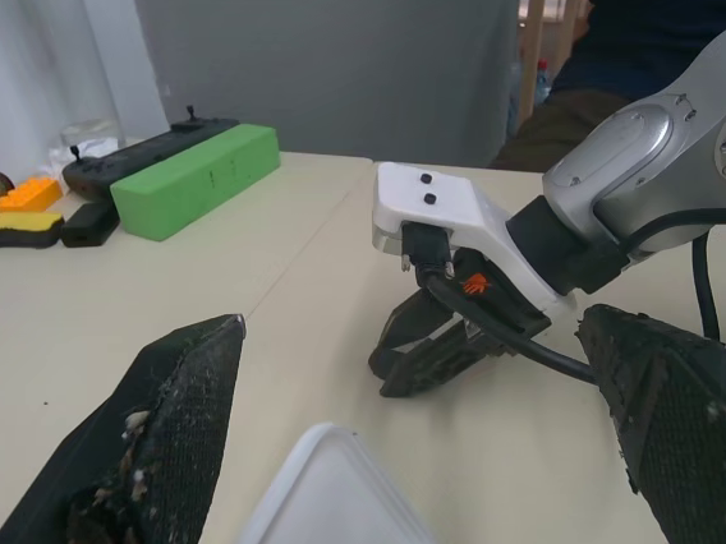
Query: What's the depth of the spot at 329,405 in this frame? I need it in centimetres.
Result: The camera is 29.4 centimetres from the spot at 329,405.
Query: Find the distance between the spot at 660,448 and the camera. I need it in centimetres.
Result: Estimated at 7.5 centimetres.
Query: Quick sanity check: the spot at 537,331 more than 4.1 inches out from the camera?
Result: Yes
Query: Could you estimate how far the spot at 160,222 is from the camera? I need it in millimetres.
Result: Roughly 488 millimetres.
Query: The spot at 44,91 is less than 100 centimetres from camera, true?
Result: Yes
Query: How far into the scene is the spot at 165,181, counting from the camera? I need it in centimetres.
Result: It's 48.9 centimetres away.
